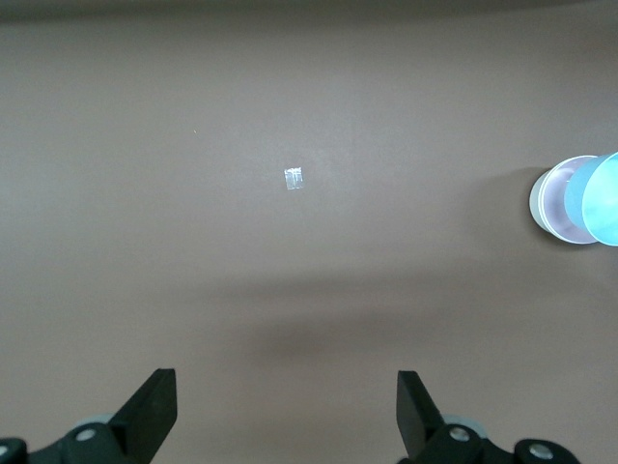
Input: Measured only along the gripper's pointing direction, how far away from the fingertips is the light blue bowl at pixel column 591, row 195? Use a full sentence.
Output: The remaining forward travel before the fingers are even with the light blue bowl at pixel column 591, row 195 is 267 millimetres.
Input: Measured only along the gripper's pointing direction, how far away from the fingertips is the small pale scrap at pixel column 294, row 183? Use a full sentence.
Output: The remaining forward travel before the fingers are even with the small pale scrap at pixel column 294, row 183 is 400 millimetres.
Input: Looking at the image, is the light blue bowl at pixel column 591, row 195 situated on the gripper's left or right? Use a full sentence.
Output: Relative to the gripper, the light blue bowl at pixel column 591, row 195 is on the right.
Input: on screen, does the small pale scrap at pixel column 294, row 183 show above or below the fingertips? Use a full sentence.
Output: The small pale scrap at pixel column 294, row 183 appears above the fingertips in the frame.
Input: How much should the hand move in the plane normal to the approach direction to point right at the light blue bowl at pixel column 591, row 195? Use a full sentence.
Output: In the gripper's frame, pointing the fingers straight at the light blue bowl at pixel column 591, row 195 calls for a shift of 328 millimetres right and 85 millimetres up.
